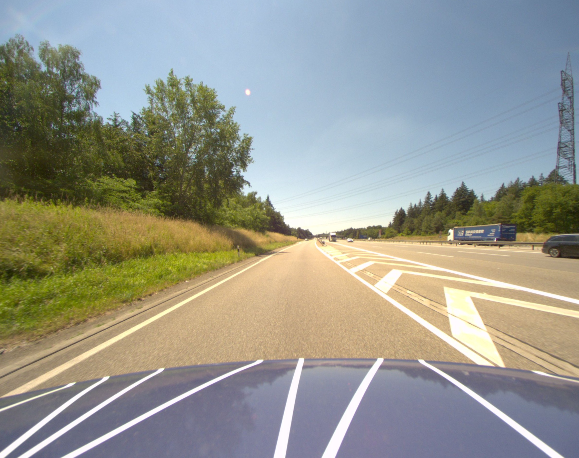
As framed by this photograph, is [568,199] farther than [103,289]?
Yes

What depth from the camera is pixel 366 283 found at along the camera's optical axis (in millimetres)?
8736

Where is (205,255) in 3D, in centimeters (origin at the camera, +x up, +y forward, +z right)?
(-170, 1491, -523)

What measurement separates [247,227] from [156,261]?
36.3 m

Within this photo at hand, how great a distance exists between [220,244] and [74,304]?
13.6 metres

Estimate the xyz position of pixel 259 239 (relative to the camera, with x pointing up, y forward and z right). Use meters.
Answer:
(-1.68, 35.28, -4.40)

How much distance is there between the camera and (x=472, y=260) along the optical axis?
1550 cm

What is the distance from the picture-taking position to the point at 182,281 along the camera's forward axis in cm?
885

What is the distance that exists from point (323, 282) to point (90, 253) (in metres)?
8.03

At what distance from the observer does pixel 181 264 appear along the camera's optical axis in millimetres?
10690

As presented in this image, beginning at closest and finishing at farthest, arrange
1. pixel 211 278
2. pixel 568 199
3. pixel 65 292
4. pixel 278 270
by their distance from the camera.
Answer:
pixel 65 292, pixel 211 278, pixel 278 270, pixel 568 199

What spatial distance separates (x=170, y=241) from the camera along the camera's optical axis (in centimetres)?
1248

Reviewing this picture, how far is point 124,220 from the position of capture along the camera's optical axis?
39.1 ft

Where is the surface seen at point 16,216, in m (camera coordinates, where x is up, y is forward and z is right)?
(0.34, 7.31, -7.95)

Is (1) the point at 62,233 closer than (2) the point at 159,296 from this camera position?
No

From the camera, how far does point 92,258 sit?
7.71 meters

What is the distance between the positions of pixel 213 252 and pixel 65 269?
10.4m

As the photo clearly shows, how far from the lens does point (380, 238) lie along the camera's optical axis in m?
73.8

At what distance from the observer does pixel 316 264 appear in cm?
1597

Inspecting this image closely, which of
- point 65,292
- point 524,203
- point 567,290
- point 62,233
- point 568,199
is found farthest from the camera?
point 524,203

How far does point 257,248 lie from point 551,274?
80.6ft

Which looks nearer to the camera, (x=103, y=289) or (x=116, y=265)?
(x=103, y=289)

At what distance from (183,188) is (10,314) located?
30936 millimetres
